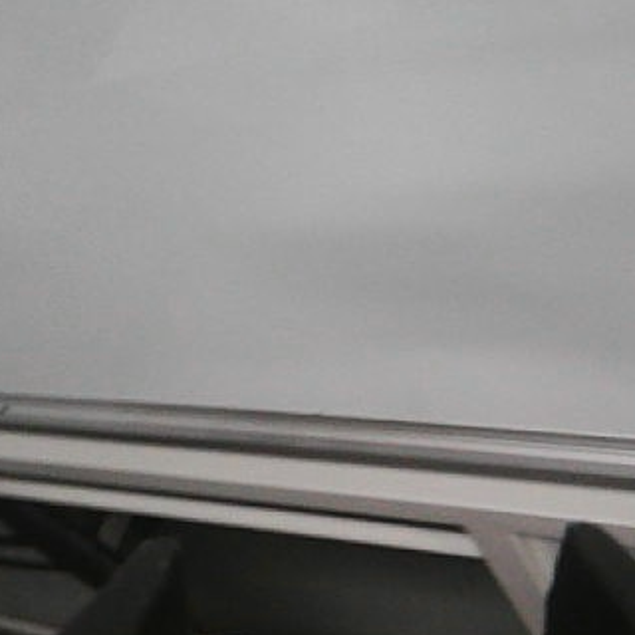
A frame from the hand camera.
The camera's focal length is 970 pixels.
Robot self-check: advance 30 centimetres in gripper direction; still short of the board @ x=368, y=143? no
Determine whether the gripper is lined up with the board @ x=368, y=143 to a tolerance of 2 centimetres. no
